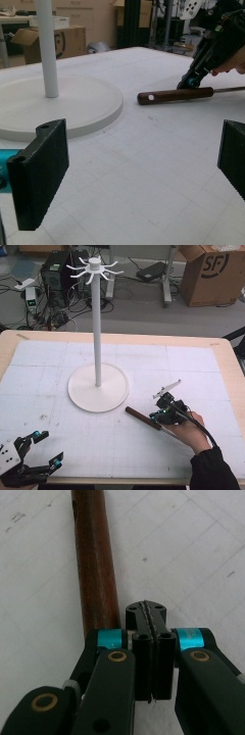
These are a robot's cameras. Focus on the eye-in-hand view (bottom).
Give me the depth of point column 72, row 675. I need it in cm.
7.2 centimeters
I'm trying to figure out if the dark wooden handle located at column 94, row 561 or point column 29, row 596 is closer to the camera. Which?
The dark wooden handle located at column 94, row 561
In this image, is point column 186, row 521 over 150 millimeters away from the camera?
No
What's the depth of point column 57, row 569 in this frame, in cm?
11.8 centimeters
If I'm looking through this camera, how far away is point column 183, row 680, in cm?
6.9 centimeters
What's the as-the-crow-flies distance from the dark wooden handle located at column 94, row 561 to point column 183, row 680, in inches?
2.2 inches
